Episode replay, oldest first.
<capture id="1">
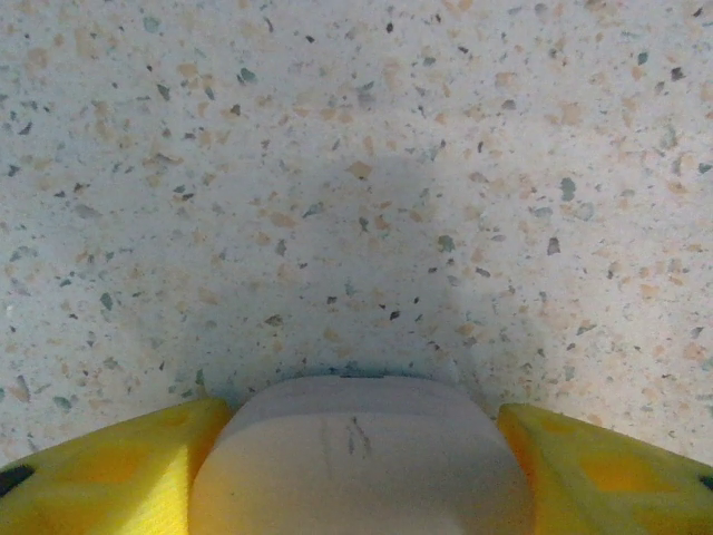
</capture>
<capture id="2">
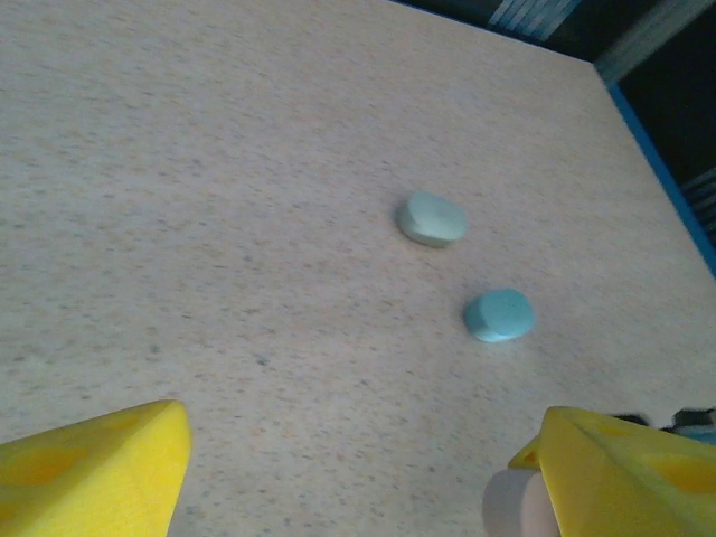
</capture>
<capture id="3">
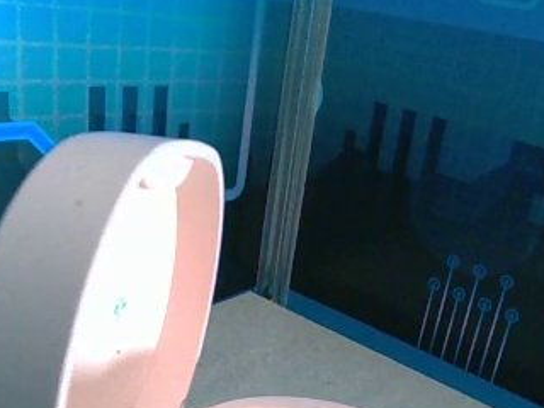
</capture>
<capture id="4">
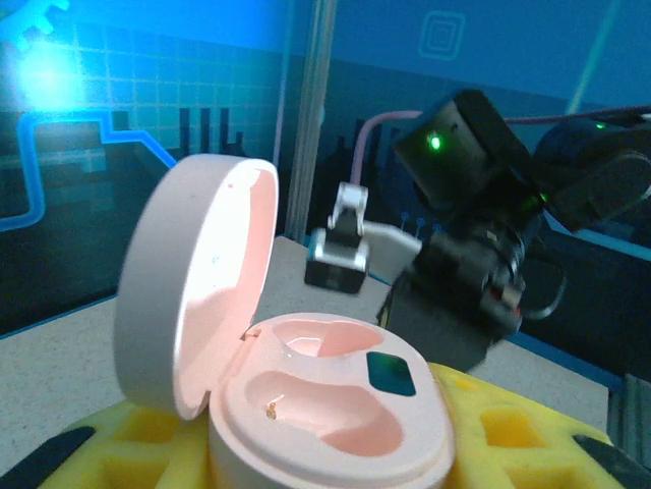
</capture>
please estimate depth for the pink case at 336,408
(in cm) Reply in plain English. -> That's 6.6 cm.
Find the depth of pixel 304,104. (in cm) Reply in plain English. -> Maybe 87.6 cm.
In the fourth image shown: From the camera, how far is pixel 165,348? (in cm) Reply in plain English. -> Depth: 5.0 cm.
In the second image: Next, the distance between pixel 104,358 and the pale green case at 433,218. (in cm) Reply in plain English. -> Around 25.6 cm, point to point.
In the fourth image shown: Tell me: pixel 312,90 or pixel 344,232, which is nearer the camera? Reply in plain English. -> Pixel 344,232, it seems.
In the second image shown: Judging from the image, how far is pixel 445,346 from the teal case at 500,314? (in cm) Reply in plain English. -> About 5.2 cm apart.
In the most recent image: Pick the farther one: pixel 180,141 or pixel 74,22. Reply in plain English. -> Pixel 180,141 is the farther one.
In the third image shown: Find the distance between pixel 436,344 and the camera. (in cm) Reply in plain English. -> It's 86.4 cm away.
